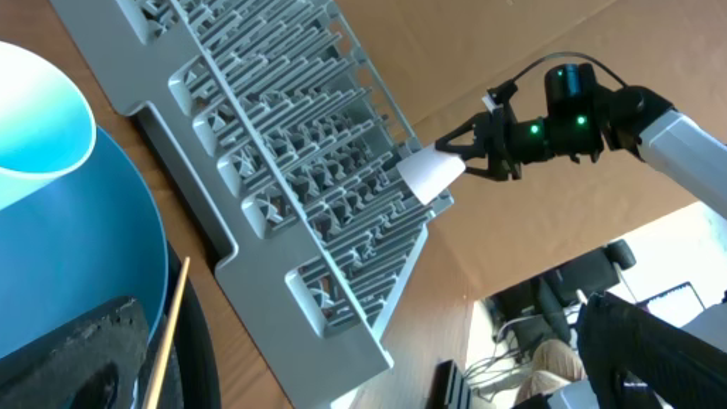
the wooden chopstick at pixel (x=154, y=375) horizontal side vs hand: left
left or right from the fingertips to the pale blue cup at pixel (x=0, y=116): left
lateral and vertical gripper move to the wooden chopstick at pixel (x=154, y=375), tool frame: left by 13.0 cm / down by 17.8 cm
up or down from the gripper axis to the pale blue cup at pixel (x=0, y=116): down
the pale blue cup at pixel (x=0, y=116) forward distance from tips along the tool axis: 16.5 cm
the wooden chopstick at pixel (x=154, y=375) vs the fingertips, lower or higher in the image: lower
